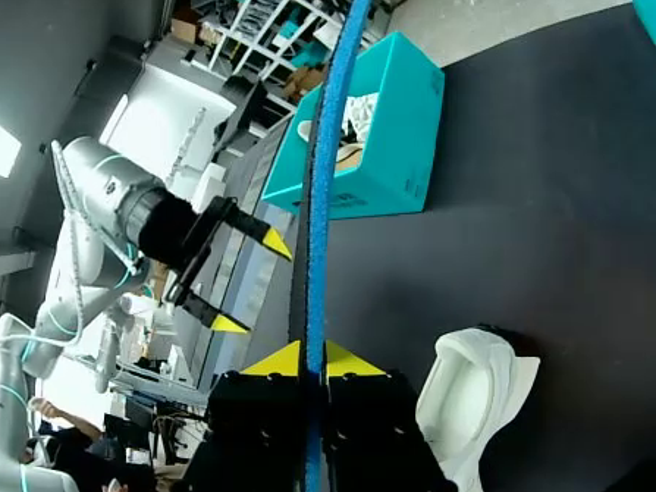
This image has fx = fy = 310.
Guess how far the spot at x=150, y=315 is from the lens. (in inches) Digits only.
154.6

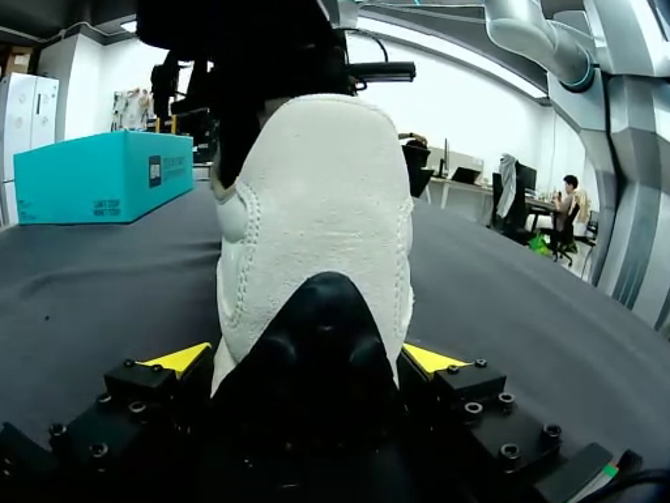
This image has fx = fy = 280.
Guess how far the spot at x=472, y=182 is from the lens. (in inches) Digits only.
123.6

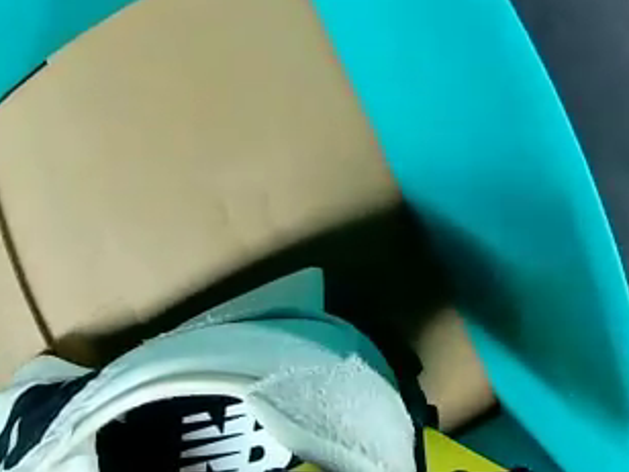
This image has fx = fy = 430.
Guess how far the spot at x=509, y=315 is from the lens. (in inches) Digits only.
5.0

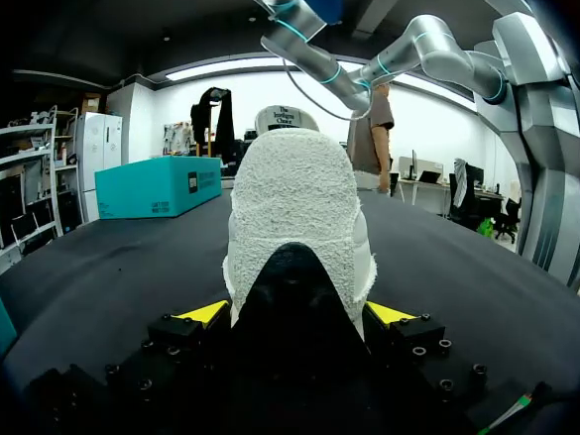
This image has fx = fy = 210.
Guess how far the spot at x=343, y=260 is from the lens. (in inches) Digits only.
2.9

